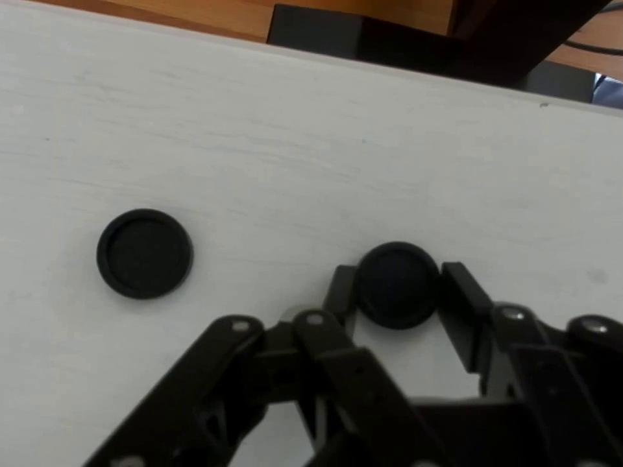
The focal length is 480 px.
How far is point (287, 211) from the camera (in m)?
0.17
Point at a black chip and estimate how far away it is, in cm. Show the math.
Location: (144, 247)
Edges: (97, 253), (192, 253)
Size in pixels = 192 - 97 = 95 px
Actual size: about 3.1 cm
Distance from the camera = focal length * actual size / size in pixels = 480 * 3.1 / 95 = 15.7 cm
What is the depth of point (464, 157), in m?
0.18
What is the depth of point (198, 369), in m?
0.10
